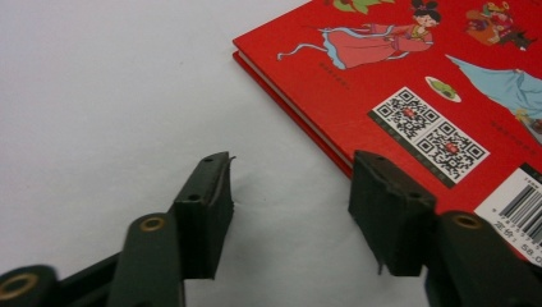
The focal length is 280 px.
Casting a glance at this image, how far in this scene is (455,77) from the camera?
12.1 centimetres

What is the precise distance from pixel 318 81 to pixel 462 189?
0.069 meters

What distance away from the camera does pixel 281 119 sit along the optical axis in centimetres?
12.9

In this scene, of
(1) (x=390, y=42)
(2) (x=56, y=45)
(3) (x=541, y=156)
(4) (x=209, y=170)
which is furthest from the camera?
(2) (x=56, y=45)

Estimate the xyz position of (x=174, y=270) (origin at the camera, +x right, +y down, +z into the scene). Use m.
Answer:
(-0.018, 0.022, 0.052)

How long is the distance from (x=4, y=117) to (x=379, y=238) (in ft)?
0.567

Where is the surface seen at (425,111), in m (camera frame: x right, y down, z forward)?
(0.063, -0.017, 0.113)

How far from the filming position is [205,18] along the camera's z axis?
6.40 inches

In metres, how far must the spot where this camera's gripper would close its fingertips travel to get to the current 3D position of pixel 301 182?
0.005

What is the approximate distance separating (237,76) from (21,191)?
4.19 inches

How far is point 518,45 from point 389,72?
0.065 meters

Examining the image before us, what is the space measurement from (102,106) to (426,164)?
0.145m

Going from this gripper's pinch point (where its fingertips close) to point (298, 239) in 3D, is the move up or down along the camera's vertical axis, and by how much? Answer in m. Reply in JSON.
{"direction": "down", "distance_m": 0.025}

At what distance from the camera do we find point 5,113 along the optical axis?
0.440 feet

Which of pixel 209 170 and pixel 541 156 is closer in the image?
pixel 209 170

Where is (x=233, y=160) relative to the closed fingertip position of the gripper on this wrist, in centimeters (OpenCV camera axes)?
(-2.6, -0.5, 0.6)

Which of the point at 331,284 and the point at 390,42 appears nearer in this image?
the point at 331,284

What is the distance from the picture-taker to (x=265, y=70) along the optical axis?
127mm

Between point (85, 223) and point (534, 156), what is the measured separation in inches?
6.80

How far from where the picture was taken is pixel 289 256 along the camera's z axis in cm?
10.0

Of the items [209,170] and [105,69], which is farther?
[105,69]

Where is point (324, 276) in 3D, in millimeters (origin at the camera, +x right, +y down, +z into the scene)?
(19, 43, 97)

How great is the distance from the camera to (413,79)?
12.1 cm

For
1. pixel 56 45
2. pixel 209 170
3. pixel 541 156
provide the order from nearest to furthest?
pixel 209 170
pixel 541 156
pixel 56 45

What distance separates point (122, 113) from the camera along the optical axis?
0.433 ft

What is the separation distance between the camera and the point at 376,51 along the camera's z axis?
0.130 m

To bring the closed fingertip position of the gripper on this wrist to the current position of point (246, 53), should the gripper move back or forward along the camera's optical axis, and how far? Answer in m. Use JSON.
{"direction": "forward", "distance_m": 0.019}
